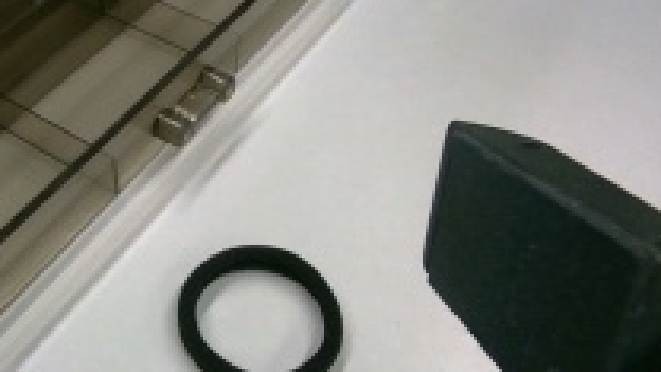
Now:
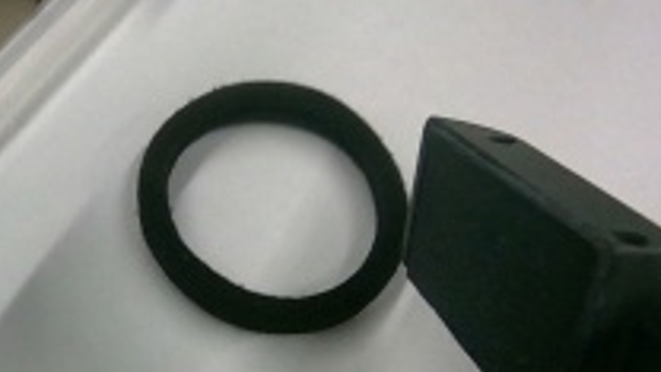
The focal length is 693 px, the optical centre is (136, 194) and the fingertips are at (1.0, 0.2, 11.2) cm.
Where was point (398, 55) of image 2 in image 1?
[343, 227]
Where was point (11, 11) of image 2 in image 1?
[99, 198]
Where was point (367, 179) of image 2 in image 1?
[320, 306]
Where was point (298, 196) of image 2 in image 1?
[278, 318]
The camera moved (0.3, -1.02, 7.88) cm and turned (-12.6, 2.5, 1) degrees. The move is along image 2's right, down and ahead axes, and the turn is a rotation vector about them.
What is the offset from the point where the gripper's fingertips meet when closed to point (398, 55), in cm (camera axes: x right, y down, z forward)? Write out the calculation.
In image 1: (343, 227)
Lens distortion: small
With the camera's turn undone = (343, 227) rotated by (12.6, -2.5, -1) degrees = (312, 70)
Shift in x = 312 - 398 = -86 px
Pixels from centre = 312 - 136 = 176 px
Depth = (focal length × move right - pixels from centre × move ahead) / shift = (693 × 0.3 - 176 × 7.88) / (-86) = (207.9 - 1386.88) / (-86) = -1178.98 / (-86) = 13.7 cm
Right of the camera = (x - centre x) × depth / focal length = (398 - 136) × 13.7 / 693 = 5.2 cm
Down from the camera = (y - centre y) × depth / focal length = (55 - 194) × 13.7 / 693 = -2.7 cm
Offset = (right, down, depth) - fingertips = (5.2, -2.7, 13.7) - (1.0, 0.2, 11.2) = (4.2, -2.9, 2.5) cm
Between the fingers? no
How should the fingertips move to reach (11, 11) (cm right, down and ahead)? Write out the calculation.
In image 1: (99, 198)
Lens distortion: small
With the camera's turn undone = (99, 198) rotated by (12.6, -2.5, -1) degrees = (66, 44)
Shift in x = 66 - 11 = 55 px
Pixels from centre = 66 - 136 = -70 px
Depth = (focal length × move right - pixels from centre × move ahead) / shift = (693 × 0.3 - (-70) × 7.88) / 55 = (207.9 - (-551.6)) / 55 = 759.5 / 55 = 13.8 cm
Right of the camera = (x - centre x) × depth / focal length = (11 - 136) × 13.8 / 693 = -2.5 cm
Down from the camera = (y - centre y) × depth / focal length = (11 - 194) × 13.8 / 693 = -3.6 cm
Offset = (right, down, depth) - fingertips = (-2.5, -3.6, 13.8) - (1.0, 0.2, 11.2) = (-3.5, -3.8, 2.6) cm
Between the fingers? no
